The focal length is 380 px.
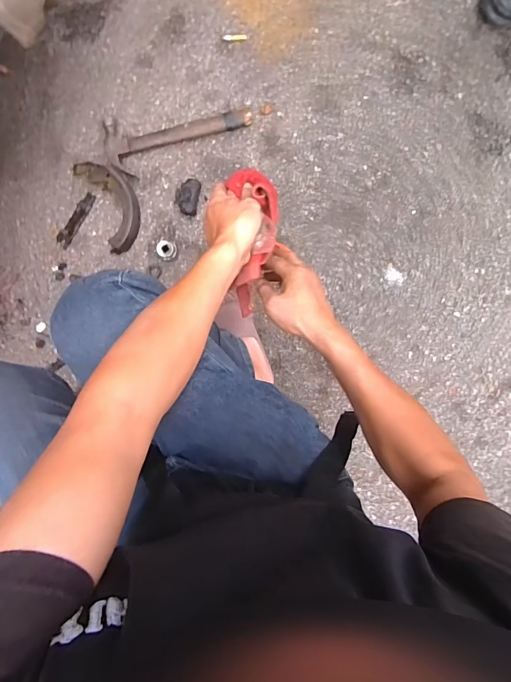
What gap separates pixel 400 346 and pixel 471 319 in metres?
0.158

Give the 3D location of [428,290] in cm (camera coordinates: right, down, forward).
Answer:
(36.9, -10.8, 81.2)

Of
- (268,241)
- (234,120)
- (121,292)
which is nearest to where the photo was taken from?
(121,292)

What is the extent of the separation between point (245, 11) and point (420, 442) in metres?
0.906

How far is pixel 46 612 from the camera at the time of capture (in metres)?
0.202

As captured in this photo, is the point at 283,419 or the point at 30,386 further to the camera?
the point at 30,386

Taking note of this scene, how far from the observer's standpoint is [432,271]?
80.9cm

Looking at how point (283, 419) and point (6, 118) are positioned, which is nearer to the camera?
point (283, 419)

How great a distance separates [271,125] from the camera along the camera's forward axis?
2.651 ft

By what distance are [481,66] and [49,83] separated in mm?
910

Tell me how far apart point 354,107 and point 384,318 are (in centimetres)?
44.7

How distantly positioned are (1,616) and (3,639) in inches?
0.41

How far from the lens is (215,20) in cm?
80.2

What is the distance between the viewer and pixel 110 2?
0.802 meters

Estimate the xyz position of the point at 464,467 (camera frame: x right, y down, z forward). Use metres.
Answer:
(0.217, 0.131, 0.397)

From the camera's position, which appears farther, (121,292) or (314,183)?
(314,183)

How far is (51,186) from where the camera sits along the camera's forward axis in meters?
0.841

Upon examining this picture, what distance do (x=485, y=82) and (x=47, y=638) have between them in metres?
1.076

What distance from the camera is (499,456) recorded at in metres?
0.822

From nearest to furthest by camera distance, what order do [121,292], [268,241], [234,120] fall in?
[121,292]
[268,241]
[234,120]

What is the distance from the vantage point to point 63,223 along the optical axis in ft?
2.753

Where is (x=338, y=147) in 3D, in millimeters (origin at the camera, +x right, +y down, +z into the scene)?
(176, -409, 808)

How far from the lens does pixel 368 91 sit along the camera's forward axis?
799 mm
